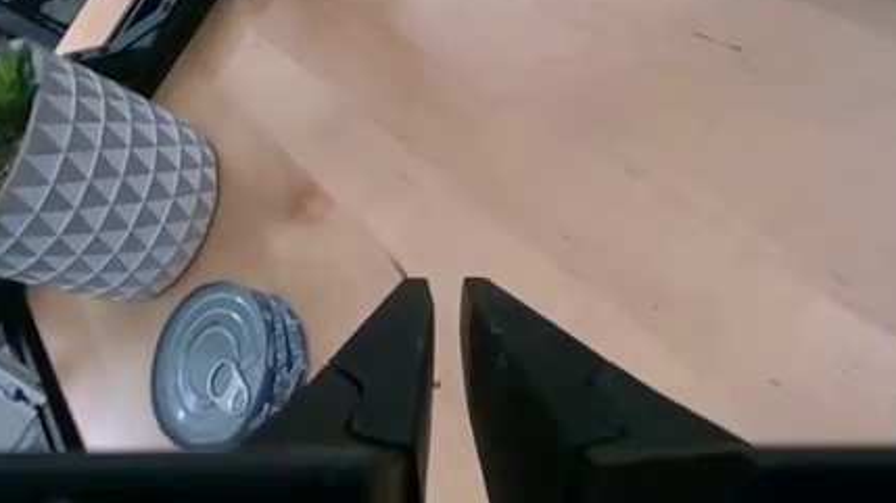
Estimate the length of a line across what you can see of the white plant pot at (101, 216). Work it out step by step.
Physical span ≈ 12.1 cm
Edges: (57, 287), (140, 96)
Span in pixels = √((140 − 57)² + (287 − 96)²) = 208 px
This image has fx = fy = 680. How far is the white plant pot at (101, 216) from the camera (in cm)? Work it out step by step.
Depth = focal length × physical span ÷ span in pixels = 680 × 12.1 ÷ 208 = 39.6 cm
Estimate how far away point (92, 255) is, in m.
0.38
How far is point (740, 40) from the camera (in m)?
0.28
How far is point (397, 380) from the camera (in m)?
0.07
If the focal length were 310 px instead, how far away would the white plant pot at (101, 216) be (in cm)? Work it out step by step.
Depth = focal length × physical span ÷ span in pixels = 310 × 12.1 ÷ 208 = 18.0 cm
